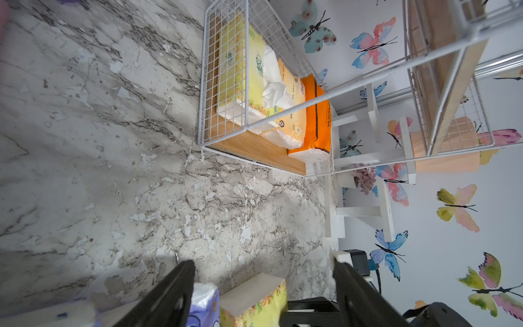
The axial distance from the jaws to the bright orange pack located at (315, 150) is 27.5 centimetres.
Compared with the fingertips, the bright orange pack located at (315, 150) sits off to the side by 10.2 centimetres to the right.
